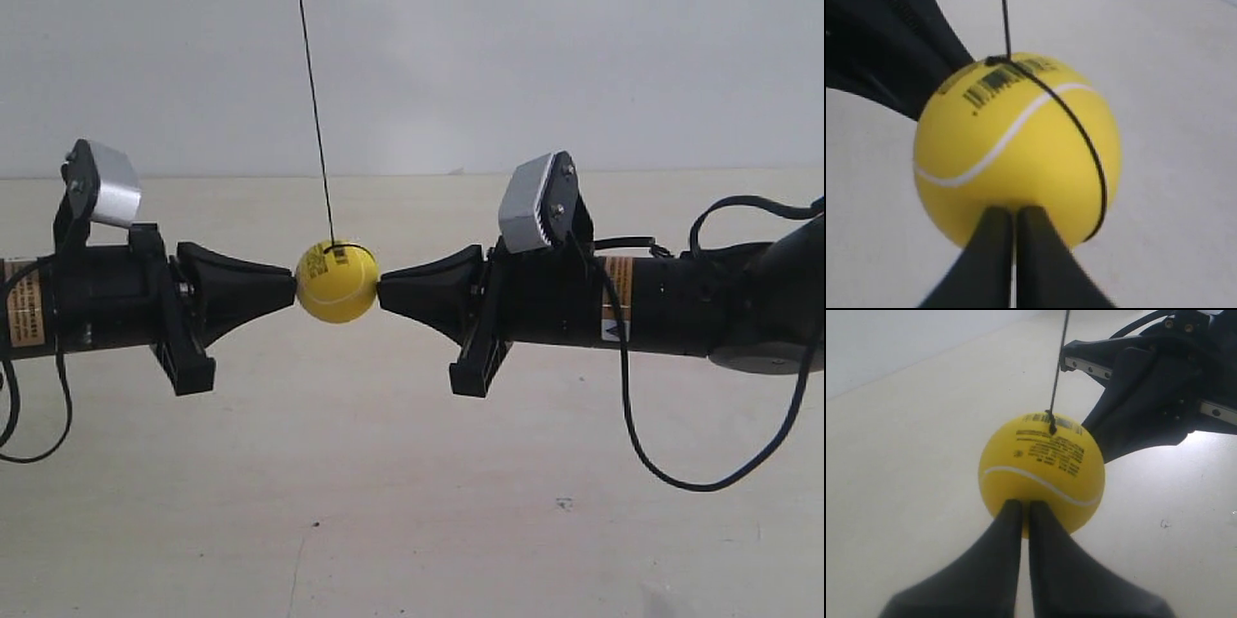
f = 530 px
- Say the depth of the ball at pixel x=1013, y=149. I need it in millimeters.
- 115 millimetres
- Which of these is closer to the viewer: the spot at x=866, y=307 or the spot at x=947, y=195?
- the spot at x=947, y=195
- In terms of depth, which comes first from the camera: the spot at x=990, y=69 or the spot at x=1194, y=282?
- the spot at x=990, y=69
- Which has more distance from the camera: the spot at x=1225, y=149 or the spot at x=891, y=300?
- the spot at x=1225, y=149
- what is distance of the spot at x=1152, y=154 to the camera
I need it in millimeters.
- 407 millimetres
